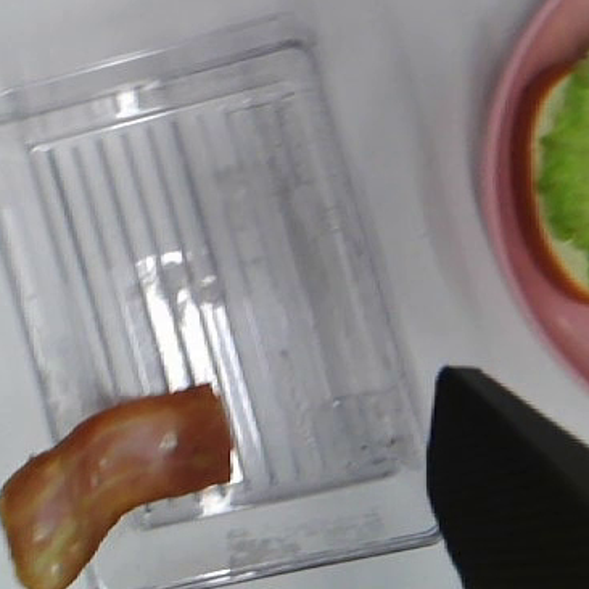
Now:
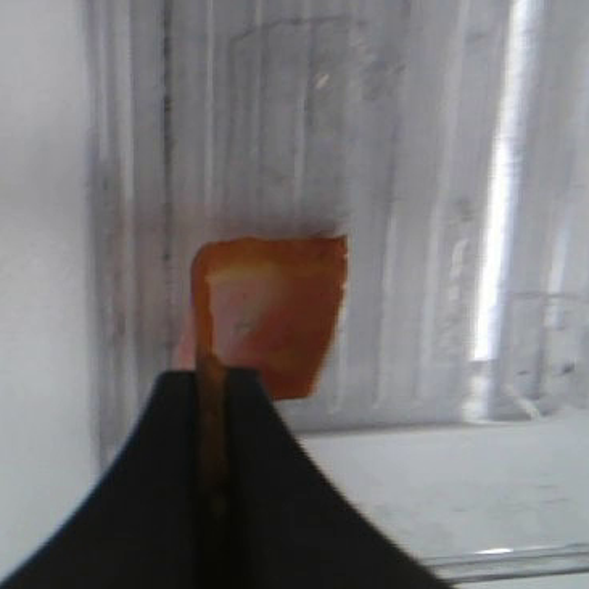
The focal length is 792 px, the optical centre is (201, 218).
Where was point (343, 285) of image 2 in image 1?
[223, 413]
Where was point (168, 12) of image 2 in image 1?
[89, 283]
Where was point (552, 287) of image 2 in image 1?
[358, 389]
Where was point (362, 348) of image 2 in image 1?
[252, 450]
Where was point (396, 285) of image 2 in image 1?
[260, 407]
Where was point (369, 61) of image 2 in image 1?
[203, 283]
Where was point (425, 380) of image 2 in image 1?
[299, 464]
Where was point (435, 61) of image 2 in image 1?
[239, 275]
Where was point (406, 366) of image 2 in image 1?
[283, 457]
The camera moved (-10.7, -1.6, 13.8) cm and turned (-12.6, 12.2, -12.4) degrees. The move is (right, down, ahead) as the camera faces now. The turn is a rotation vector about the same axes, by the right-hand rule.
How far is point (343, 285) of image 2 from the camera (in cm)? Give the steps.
In image 1: (223, 413)
Lens distortion: small
Without the rotation = (223, 413) rotated by (12.6, -12.2, 12.4) degrees = (31, 220)
Parallax in x = 31 - 343 = -312 px
Pixels from centre = 31 - 201 = -170 px
Depth = (focal length × move right - pixels from centre × move ahead) / parallax = (792 × (-10.7) - (-170) × 13.8) / (-312) = (-8474.4 - (-2346)) / (-312) = -6128.4 / (-312) = 19.6 cm
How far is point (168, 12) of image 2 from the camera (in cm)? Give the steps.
In image 1: (89, 283)
Lens distortion: small
Without the rotation = (89, 283) rotated by (12.6, -12.2, 12.4) degrees = (-85, 61)
Parallax in x = -85 - 168 = -253 px
Pixels from centre = -85 - 201 = -286 px
Depth = (focal length × move right - pixels from centre × move ahead) / parallax = (792 × (-10.7) - (-286) × 13.8) / (-253) = (-8474.4 - (-3946.8)) / (-253) = -4527.6 / (-253) = 17.9 cm
